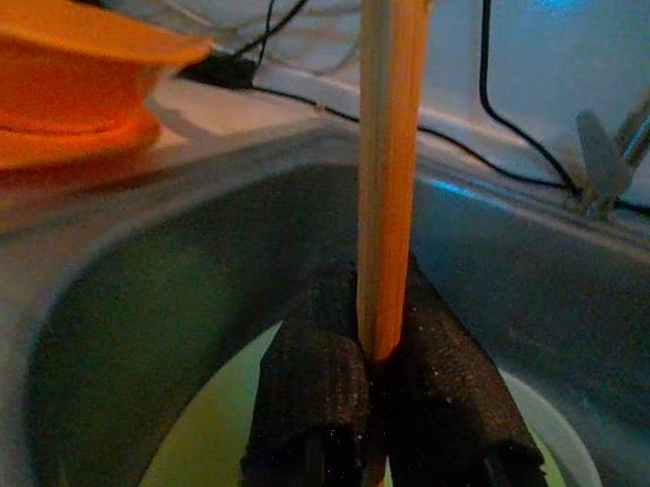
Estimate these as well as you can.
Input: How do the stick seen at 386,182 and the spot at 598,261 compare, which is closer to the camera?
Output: The stick seen at 386,182
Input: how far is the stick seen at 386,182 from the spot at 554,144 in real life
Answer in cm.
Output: Approximately 40.1 cm
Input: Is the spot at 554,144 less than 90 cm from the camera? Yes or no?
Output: Yes
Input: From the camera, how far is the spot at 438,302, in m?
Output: Approximately 0.069 m
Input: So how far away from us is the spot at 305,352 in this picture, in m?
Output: Approximately 0.062 m
